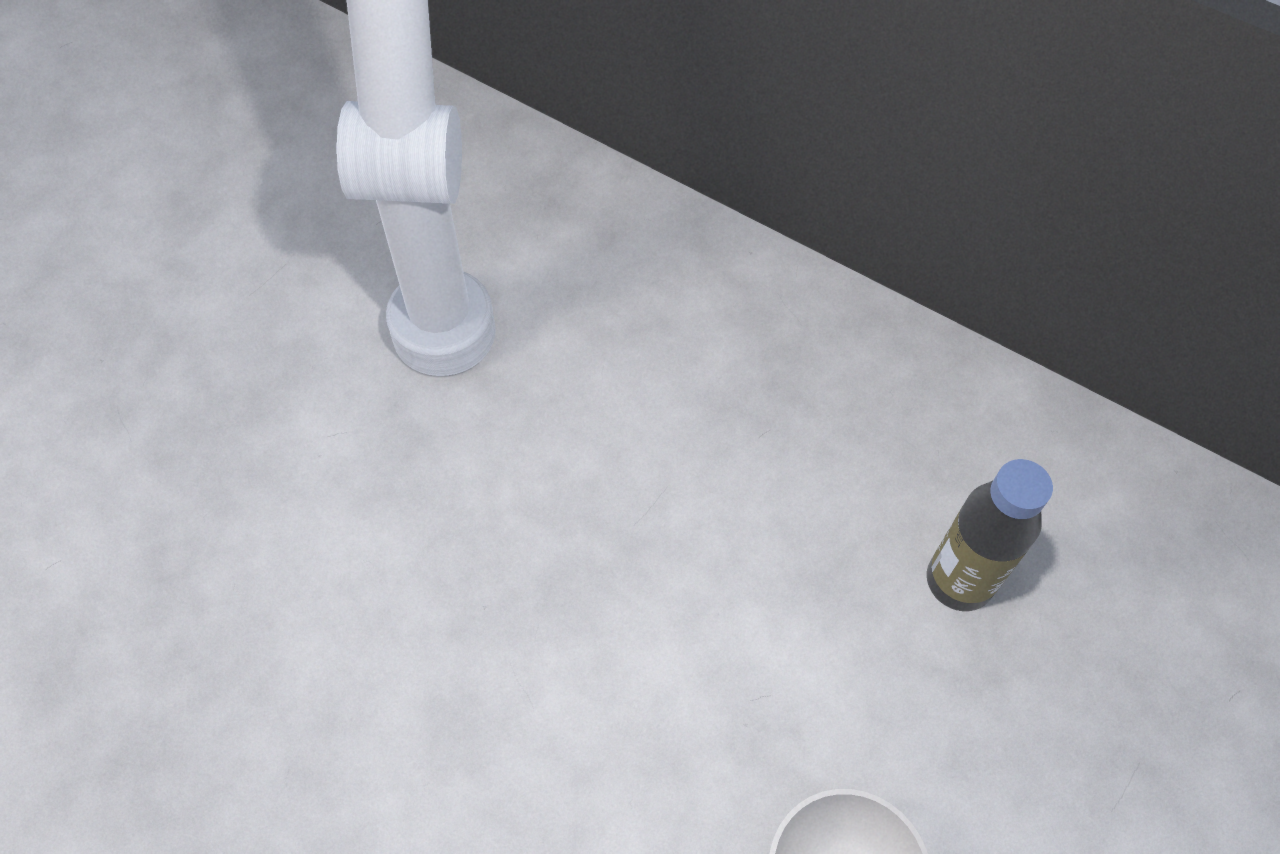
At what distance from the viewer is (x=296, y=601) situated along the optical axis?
29.44 inches

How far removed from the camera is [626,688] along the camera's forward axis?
2.374 ft

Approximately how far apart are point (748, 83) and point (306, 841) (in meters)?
0.55

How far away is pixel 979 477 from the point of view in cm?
79.6

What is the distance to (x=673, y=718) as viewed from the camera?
0.71 meters

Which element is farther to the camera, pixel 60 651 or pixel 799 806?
pixel 60 651

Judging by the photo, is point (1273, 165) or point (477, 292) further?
point (477, 292)

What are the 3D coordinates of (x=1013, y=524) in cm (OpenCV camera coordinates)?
(20.5, 5.3, 65.1)

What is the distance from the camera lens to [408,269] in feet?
2.44

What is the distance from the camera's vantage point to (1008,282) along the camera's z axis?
2.607 feet

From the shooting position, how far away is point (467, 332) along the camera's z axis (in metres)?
0.81

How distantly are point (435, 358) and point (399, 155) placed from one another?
18.3 cm

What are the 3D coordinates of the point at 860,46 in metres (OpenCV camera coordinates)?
(0.132, -0.228, 0.712)

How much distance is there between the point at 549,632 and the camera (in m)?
0.74

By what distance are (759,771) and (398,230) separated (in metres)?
0.39

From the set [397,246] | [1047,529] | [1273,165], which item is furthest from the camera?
[1047,529]

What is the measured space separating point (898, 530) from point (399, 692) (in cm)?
33.3

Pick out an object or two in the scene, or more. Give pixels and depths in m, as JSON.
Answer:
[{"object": "bottle", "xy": [990, 536], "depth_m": 0.663}]
